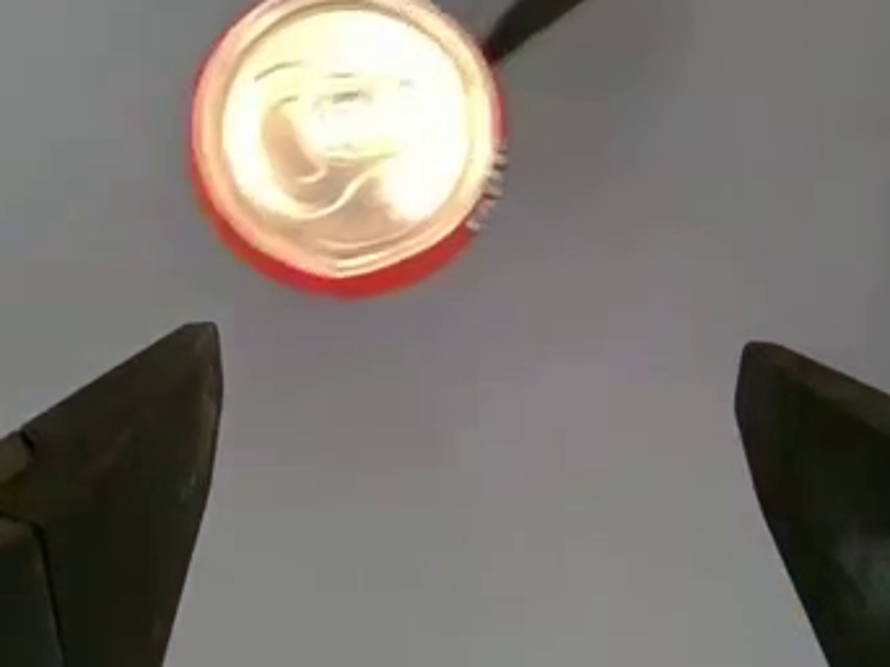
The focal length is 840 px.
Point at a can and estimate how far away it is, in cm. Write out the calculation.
Location: (343, 99)
Endpoints: (193, 138), (502, 138)
Size in pixels = 502 - 193 = 309 px
Real size: about 6.0 cm
Distance from the camera = focal length * real size / size in pixels = 840 * 6.0 / 309 = 16.3 cm
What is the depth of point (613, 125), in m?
0.286
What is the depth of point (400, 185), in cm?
16.2
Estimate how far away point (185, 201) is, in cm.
27.5
